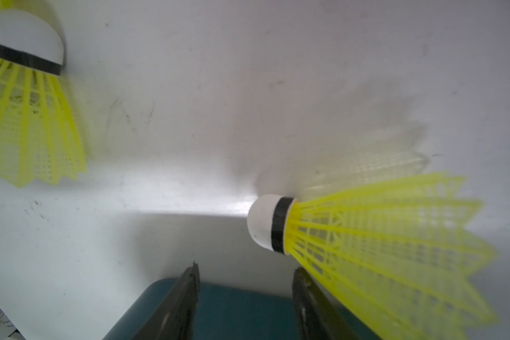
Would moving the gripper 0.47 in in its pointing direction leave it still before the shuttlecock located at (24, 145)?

Yes

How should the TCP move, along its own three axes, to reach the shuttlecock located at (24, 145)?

4.4 in left, then 2.2 in up, then 1.1 in forward

